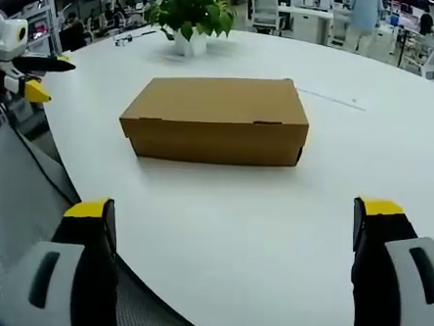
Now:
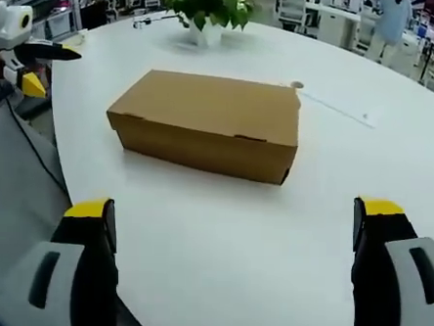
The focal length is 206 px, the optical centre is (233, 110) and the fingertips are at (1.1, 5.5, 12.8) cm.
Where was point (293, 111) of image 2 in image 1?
[296, 97]
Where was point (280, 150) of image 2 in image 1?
[293, 130]
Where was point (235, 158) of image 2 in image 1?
[251, 145]
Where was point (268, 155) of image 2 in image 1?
[282, 137]
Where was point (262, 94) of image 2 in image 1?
[265, 87]
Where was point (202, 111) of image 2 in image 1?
[216, 106]
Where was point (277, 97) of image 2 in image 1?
[278, 88]
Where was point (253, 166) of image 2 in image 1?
[268, 151]
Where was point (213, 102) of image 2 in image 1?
[223, 98]
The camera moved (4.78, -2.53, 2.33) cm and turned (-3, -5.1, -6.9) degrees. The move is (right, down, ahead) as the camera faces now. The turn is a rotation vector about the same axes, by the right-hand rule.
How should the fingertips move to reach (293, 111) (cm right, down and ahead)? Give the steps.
Match in image 1: (296, 97)
Lens distortion: small
Without the rotation = (296, 97) rotated by (3, 5.1, 6.9) degrees = (319, 95)
Disparity in x = 319 − 293 = 26 px
Pixels from centre = 319 − 233 = 86 px
Depth = (focal length × move right − pixels from centre × move ahead) / disparity = (206 × 4.78 − 86 × 2.33) / 26 = (984.68 − 200.38) / 26 = 784.3 / 26 = 30.2 cm
Right of the camera ≈ 9.0 cm
Down from the camera ≈ 0.1 cm
Offset = (right, down, depth) − fingertips = (9.0, 0.1, 30.2) − (1.1, 5.5, 12.8) = (7.9, -5.4, 17.4) cm
Between the fingers? no
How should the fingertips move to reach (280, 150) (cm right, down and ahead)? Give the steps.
Match in image 1: (293, 130)
Lens distortion: small
Without the rotation = (293, 130) rotated by (3, 5.1, 6.9) degrees = (311, 128)
Disparity in x = 311 − 280 = 31 px
Pixels from centre = 311 − 233 = 78 px
Depth = (focal length × move right − pixels from centre × move ahead) / disparity = (206 × 4.78 − 78 × 2.33) / 31 = (984.68 − 181.74) / 31 = 802.94 / 31 = 25.9 cm
Right of the camera ≈ 6.0 cm
Down from the camera ≈ 5.2 cm
Offset = (right, down, depth) − fingertips = (6.0, 5.2, 25.9) − (1.1, 5.5, 12.8) = (4.9, -0.3, 13.1) cm
Between the fingers? no
